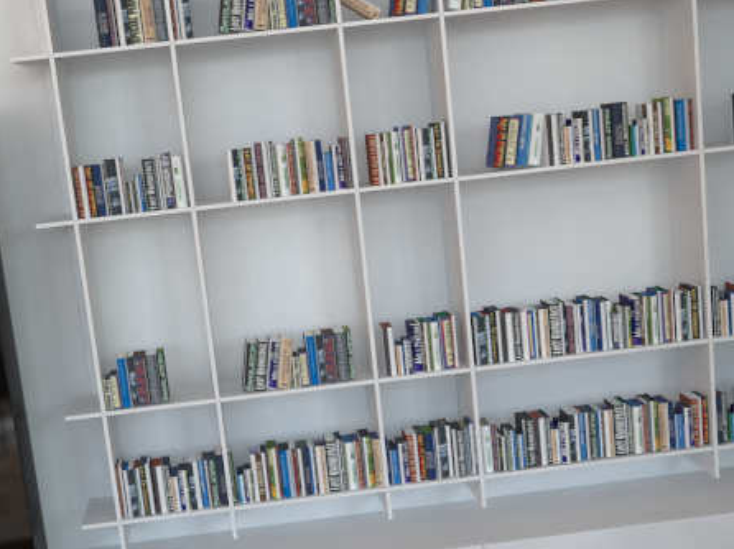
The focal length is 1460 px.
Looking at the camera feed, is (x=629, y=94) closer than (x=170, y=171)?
No

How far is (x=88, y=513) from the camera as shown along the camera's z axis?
3.12 m

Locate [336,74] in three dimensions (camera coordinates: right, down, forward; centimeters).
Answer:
(-6, -41, 313)

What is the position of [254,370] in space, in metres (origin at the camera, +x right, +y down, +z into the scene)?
(-0.24, 0.20, 3.05)

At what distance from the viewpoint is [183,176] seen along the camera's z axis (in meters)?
2.99

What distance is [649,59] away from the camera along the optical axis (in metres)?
3.28

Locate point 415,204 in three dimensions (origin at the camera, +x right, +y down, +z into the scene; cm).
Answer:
(11, -15, 325)

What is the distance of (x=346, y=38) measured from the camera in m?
3.20

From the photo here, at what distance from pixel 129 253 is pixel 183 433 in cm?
42

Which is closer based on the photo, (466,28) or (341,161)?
(341,161)

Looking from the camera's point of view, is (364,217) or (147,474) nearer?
(147,474)

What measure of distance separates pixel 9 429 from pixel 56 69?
723mm

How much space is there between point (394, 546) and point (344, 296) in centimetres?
58

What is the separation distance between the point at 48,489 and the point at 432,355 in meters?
0.92

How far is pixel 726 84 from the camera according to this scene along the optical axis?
3.30m

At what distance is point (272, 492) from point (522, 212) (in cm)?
84

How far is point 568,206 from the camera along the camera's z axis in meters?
3.29

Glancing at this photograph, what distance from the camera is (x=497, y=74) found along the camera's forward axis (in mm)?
3244

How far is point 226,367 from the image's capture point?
3.25m

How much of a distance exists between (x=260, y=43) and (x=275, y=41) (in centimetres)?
3

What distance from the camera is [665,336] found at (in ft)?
10.3
